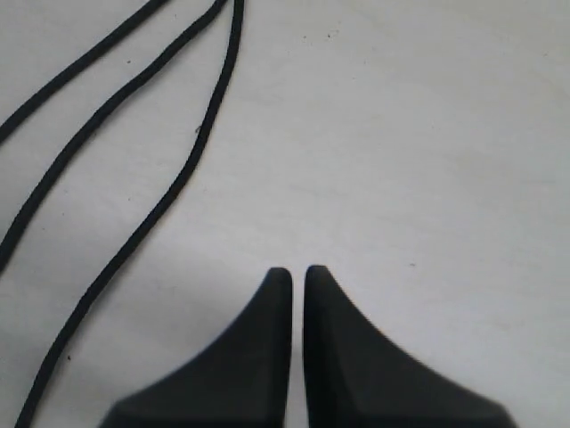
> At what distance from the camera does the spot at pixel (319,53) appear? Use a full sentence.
The depth of the spot at pixel (319,53) is 294 millimetres.
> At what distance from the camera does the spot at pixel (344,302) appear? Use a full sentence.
The depth of the spot at pixel (344,302) is 94 millimetres.
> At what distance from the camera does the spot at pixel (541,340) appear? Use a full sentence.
The depth of the spot at pixel (541,340) is 264 millimetres.
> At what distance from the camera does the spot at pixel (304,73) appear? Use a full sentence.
The depth of the spot at pixel (304,73) is 291 millimetres.
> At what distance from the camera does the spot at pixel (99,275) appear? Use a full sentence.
The depth of the spot at pixel (99,275) is 251 millimetres.
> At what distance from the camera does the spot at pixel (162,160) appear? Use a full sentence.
The depth of the spot at pixel (162,160) is 271 millimetres.
